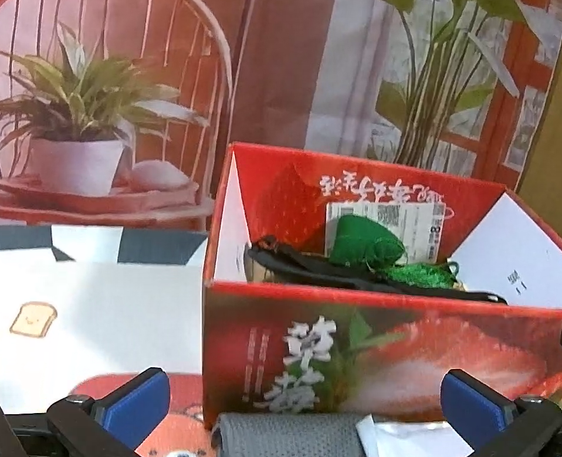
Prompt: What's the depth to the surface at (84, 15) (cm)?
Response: around 48 cm

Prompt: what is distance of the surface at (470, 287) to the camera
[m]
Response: around 0.42 m

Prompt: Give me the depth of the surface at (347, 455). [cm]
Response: around 24 cm

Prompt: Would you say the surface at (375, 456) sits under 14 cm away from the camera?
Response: no

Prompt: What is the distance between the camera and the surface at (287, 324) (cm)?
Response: around 23 cm

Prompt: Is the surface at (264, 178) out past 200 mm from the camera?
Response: yes

